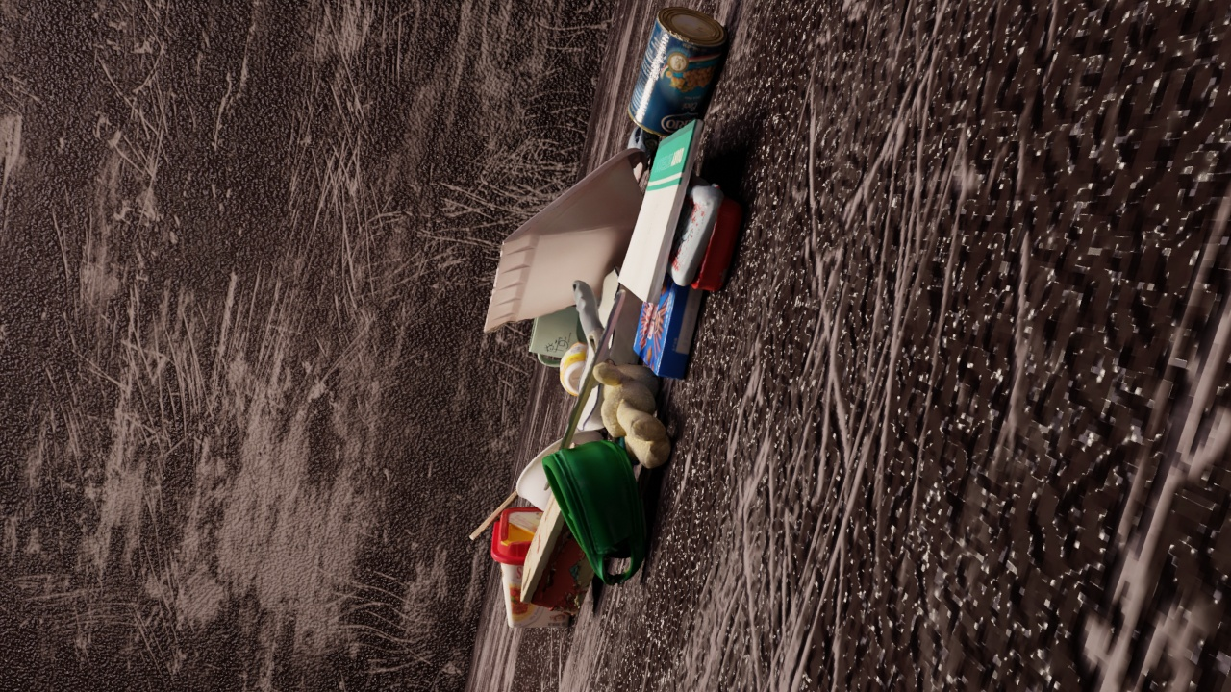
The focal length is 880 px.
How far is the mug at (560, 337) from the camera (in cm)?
138.8
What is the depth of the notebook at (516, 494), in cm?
119.4
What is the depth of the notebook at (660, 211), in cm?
79.6
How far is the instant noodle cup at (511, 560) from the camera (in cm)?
110.6
